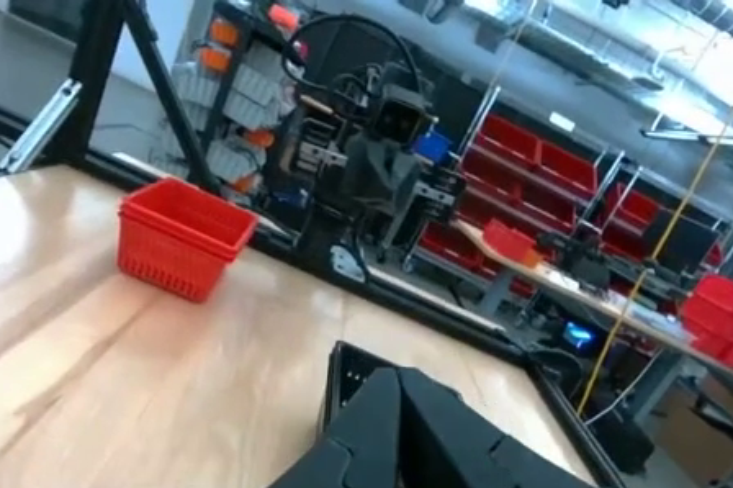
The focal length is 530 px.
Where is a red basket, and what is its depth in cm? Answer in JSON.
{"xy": [185, 231], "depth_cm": 47.2}
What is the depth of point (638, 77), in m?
4.18
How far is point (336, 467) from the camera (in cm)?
6.4
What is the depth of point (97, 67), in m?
0.66
